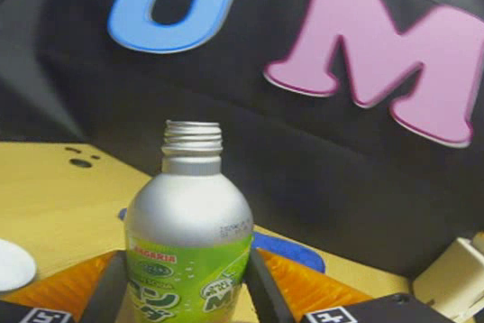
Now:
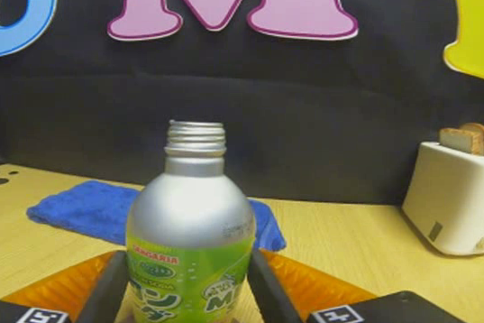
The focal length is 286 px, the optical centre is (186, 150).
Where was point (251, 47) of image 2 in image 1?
[381, 129]
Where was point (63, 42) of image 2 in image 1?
[209, 61]
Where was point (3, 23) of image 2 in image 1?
[156, 19]
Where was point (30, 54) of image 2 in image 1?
[171, 60]
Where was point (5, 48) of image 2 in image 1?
[150, 45]
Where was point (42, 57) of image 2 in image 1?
[183, 67]
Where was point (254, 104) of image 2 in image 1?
[355, 181]
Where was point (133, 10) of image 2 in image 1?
[298, 59]
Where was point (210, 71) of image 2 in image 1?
[335, 142]
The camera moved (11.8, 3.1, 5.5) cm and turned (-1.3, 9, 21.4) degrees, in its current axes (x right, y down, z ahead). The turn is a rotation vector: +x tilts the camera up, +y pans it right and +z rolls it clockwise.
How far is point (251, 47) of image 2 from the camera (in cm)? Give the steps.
Same point in image 1: (381, 129)
Lens distortion: too large to triangulate
Depth ≈ 37.2 cm
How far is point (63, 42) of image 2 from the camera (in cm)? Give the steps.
Same point in image 1: (209, 61)
Lens distortion: too large to triangulate
Depth ≈ 43.6 cm
